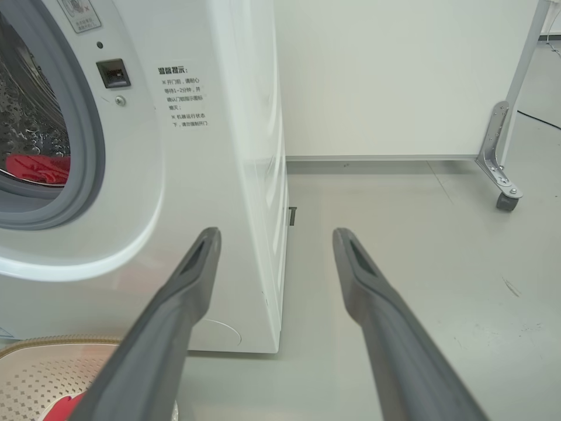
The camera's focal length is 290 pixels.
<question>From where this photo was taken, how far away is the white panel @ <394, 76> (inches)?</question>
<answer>Looks like 27.2 inches.</answer>
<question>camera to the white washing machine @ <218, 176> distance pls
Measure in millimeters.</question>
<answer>Roughly 242 millimeters from the viewpoint.</answer>
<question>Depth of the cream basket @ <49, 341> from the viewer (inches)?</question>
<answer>The cream basket @ <49, 341> sits about 14.3 inches away.</answer>
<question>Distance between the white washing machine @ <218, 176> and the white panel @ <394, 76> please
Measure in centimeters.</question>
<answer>roughly 62.3 centimeters</answer>
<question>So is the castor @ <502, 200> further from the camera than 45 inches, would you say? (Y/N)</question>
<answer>N</answer>
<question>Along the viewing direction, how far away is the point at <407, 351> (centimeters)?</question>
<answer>That's 6.2 centimeters.</answer>
